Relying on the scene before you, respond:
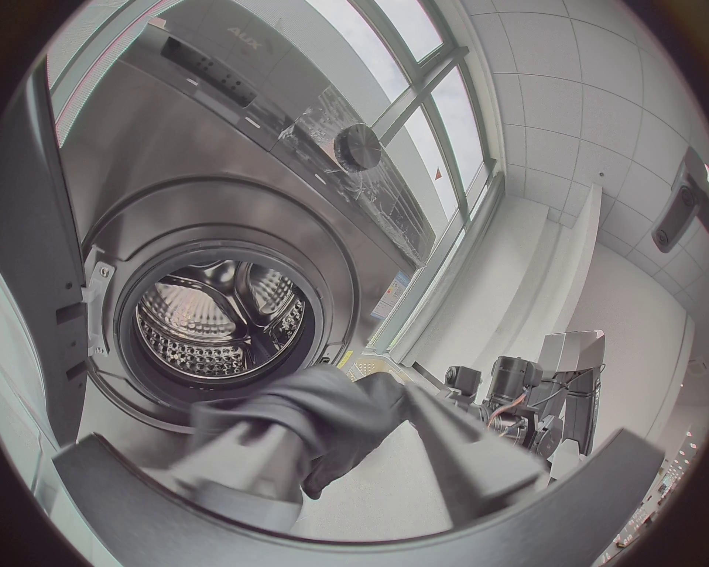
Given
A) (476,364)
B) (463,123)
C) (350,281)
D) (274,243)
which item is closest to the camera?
(274,243)

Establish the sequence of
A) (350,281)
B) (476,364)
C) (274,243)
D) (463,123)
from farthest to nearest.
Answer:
(476,364) → (463,123) → (350,281) → (274,243)

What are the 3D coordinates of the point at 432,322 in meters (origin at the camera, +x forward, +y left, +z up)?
(2.230, -0.961, -0.485)

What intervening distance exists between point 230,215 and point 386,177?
225mm

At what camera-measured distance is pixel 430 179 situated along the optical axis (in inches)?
58.43

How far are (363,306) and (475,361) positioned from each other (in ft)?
7.290

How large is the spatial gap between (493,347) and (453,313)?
0.626 meters

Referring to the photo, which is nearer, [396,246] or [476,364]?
[396,246]

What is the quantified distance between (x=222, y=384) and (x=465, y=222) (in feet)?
8.199

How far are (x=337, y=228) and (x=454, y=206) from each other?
217.5 centimetres

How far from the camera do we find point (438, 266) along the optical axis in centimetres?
200.1

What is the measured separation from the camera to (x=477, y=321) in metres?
2.003

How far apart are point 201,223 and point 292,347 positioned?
0.998ft

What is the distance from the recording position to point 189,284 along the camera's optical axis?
15.96 inches

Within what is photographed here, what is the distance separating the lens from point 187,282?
0.400 meters

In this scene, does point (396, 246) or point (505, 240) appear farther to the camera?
point (505, 240)

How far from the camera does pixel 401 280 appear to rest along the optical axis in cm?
42.1

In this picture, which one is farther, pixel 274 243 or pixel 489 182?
pixel 489 182

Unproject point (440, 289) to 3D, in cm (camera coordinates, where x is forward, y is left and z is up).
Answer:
(207.1, -97.9, -7.5)

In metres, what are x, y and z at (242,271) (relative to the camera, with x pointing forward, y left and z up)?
(0.478, 0.304, 0.031)

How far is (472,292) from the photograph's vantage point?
6.941ft

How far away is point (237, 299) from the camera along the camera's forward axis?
50.6 centimetres

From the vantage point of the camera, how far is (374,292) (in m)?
0.381
